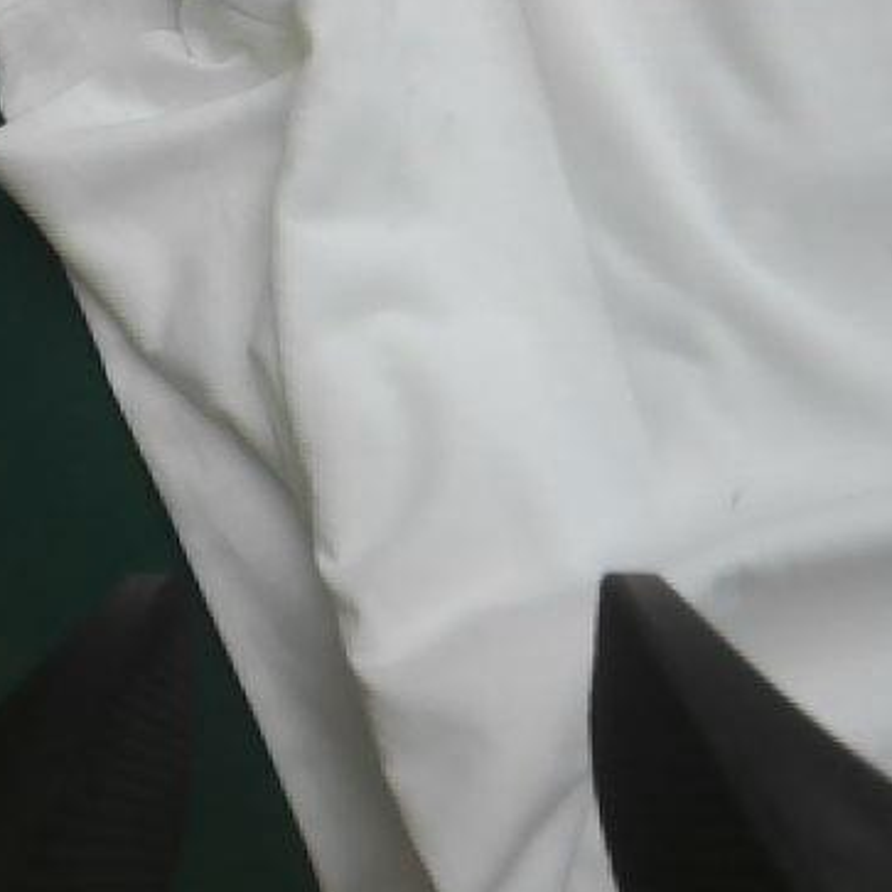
Operator: How far forward of the tool tip is the white cloth seen at (551, 197), along the tool axis? [mm]
Robot: 190 mm
Operator: Measure the sideways offset of the white cloth seen at (551, 197) from the jaws. [mm]
Robot: 40 mm to the right
